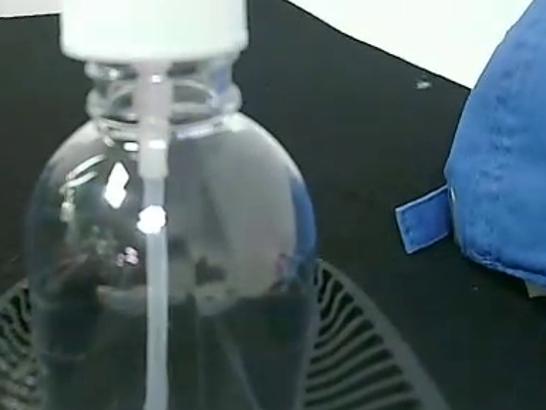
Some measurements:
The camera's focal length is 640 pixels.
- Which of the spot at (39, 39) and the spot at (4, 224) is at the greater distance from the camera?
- The spot at (39, 39).
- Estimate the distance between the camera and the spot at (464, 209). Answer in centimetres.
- Roughly 23.2 cm.
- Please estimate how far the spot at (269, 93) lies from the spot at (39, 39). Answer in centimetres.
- Roughly 12.3 cm.
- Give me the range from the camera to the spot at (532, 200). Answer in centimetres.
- Roughly 21.9 cm.
